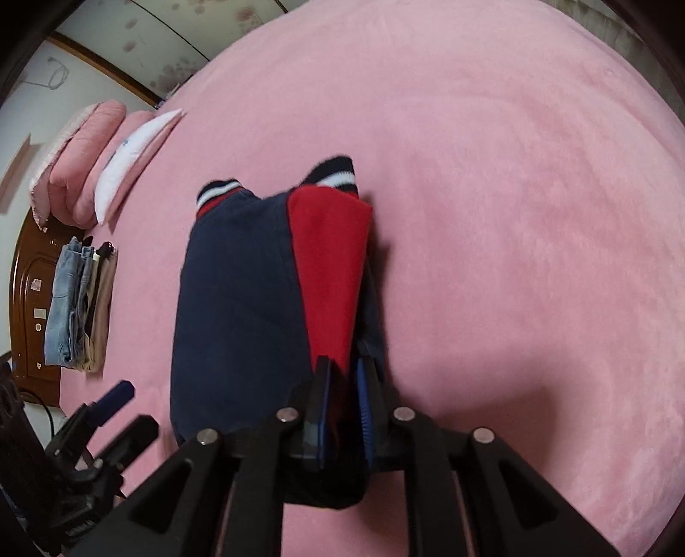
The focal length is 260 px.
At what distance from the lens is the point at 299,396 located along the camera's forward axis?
9.0 cm

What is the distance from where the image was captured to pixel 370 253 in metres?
0.152

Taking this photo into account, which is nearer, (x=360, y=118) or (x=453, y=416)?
(x=453, y=416)

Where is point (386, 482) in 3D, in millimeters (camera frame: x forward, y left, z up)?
(116, -23, -103)

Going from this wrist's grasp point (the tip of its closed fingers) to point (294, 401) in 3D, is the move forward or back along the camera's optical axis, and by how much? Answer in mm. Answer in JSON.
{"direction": "back", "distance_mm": 42}

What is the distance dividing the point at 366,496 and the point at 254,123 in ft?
1.282

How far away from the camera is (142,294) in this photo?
29.6cm

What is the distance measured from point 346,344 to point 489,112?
186 mm

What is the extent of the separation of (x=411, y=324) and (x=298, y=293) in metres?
0.060

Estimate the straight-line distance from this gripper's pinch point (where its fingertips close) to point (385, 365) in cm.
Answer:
2.1

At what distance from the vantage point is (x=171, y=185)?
35.1 centimetres

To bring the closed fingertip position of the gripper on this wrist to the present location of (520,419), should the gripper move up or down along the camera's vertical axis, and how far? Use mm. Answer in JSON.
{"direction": "down", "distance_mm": 24}

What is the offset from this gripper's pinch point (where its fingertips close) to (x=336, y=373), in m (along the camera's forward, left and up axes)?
(-0.014, 0.004, 0.001)

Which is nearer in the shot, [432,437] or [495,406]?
[432,437]

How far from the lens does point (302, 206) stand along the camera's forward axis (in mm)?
128

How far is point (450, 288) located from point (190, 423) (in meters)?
0.178

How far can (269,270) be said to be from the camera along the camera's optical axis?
0.139 metres

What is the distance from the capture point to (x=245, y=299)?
145 millimetres

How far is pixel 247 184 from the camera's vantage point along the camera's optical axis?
0.234 m

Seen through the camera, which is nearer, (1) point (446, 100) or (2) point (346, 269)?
(2) point (346, 269)

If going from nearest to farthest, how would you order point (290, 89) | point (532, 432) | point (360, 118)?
point (532, 432)
point (360, 118)
point (290, 89)

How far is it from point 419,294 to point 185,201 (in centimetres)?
33.2

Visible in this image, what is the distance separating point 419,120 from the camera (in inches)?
6.22

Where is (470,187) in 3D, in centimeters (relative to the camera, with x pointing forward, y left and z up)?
(13.1, -7.4, 6.3)

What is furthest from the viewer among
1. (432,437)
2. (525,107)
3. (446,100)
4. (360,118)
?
(360,118)

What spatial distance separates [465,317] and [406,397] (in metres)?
0.050

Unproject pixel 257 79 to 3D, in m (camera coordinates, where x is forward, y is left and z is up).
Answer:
(0.338, 0.158, 0.393)
